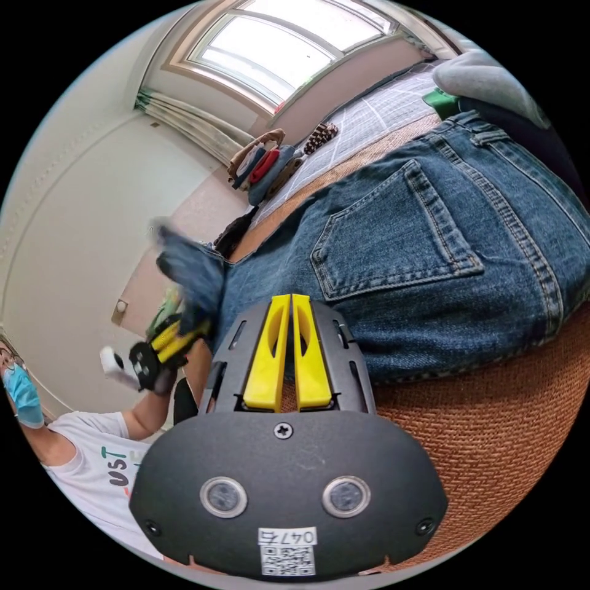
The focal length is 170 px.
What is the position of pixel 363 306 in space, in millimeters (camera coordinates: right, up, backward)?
(85, -6, -215)

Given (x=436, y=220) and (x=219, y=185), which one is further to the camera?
(x=219, y=185)

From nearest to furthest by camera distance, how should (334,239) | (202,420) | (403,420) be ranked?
(202,420)
(403,420)
(334,239)

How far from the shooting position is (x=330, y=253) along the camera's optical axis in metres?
0.323

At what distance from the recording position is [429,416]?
0.394 ft

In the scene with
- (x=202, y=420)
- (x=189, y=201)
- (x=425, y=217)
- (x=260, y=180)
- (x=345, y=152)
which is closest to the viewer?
(x=202, y=420)

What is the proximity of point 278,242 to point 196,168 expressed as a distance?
309.3 centimetres

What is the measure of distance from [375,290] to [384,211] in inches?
6.36

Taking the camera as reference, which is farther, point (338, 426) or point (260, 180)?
point (260, 180)

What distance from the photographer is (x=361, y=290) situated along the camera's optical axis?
0.221 m

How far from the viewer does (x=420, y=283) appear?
16.0 cm

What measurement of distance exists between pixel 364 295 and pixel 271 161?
133.0 centimetres

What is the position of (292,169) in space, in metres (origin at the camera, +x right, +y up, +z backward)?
(-0.042, 1.005, -1.096)

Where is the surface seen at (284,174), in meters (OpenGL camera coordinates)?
(-0.103, 0.975, -1.119)

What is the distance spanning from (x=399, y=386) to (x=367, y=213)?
289mm

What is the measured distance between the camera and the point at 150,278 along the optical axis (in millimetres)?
1525

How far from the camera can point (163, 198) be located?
5.779 feet

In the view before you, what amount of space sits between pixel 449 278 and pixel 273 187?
141.3 cm

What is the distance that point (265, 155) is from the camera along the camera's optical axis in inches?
39.15

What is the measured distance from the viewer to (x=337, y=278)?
0.905ft

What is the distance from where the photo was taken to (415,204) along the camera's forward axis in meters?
0.210

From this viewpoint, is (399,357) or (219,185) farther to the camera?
(219,185)

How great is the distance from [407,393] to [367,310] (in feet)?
0.363
